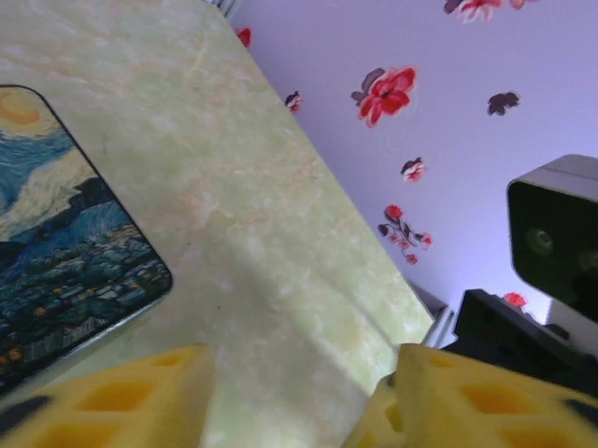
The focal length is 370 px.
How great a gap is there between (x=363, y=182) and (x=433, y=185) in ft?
0.41

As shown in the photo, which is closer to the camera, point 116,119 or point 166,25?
point 116,119

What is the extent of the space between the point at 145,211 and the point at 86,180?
0.394 ft

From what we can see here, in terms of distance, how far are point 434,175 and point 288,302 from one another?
357 millimetres

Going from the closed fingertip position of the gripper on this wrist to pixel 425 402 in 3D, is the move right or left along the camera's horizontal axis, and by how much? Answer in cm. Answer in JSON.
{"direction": "right", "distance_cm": 2.4}

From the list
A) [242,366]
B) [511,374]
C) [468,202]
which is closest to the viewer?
[511,374]

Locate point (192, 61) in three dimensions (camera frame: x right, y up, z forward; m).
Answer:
(-0.160, 0.246, 0.551)

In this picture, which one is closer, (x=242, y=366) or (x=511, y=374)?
(x=511, y=374)

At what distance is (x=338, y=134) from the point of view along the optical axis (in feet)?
2.27

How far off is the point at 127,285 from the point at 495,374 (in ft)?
0.69

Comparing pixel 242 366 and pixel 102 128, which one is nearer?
pixel 242 366

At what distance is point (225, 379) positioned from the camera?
325 mm

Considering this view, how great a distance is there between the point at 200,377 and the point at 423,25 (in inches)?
25.01

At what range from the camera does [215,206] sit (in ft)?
1.40

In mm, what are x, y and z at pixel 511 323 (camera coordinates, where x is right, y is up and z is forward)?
(81, -38, 138)

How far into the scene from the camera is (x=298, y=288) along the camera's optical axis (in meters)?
0.44

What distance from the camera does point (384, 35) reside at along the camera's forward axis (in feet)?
1.98

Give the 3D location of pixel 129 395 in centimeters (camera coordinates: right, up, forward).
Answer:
(-3.3, -3.4, 7.1)

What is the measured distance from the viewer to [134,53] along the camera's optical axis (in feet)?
1.55

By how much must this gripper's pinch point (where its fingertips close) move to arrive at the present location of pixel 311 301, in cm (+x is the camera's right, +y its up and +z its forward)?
(1.4, -6.4, 35.1)

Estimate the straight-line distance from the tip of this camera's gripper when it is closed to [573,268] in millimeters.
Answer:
86

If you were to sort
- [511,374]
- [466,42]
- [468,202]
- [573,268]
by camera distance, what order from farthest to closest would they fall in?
[468,202], [466,42], [573,268], [511,374]

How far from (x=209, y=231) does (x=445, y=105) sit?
1.396 feet

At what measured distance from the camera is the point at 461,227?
2.026ft

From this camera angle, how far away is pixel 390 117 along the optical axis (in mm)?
634

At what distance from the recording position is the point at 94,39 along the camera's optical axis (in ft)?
1.44

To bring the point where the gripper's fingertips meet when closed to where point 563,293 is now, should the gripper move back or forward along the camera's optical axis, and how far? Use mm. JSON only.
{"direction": "forward", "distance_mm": 24}
